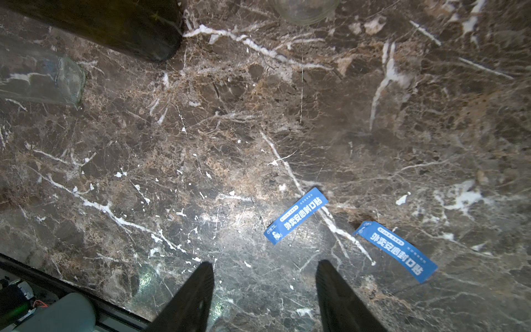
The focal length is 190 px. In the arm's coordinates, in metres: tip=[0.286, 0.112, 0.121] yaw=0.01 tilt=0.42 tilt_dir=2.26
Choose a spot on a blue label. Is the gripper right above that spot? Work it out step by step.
Blue label: at (312, 201)
Going straight down, the gripper lands at: (293, 200)
Error right in the picture ≈ 0.020 m
Error up in the picture ≈ 0.002 m
Picture right, in the arm's axes = (cos(yaw), sin(yaw)) = (cos(0.01), sin(0.01)) = (1.000, 0.010)
Picture up, in the arm's axes = (-sin(yaw), cos(yaw)) = (-0.010, 1.000)
Move = error right × picture right + error up × picture up = 0.020 × (1.000, 0.010) + 0.002 × (-0.010, 1.000) = (0.020, 0.002) m
New position = tip + move = (0.286, 0.112) + (0.020, 0.002) = (0.306, 0.114) m
Length of the move = √(0.020² + 0.002²) = 0.02010 m
Lined up (within 0.02 m)? 0.02010 ≥ 0.02, so no
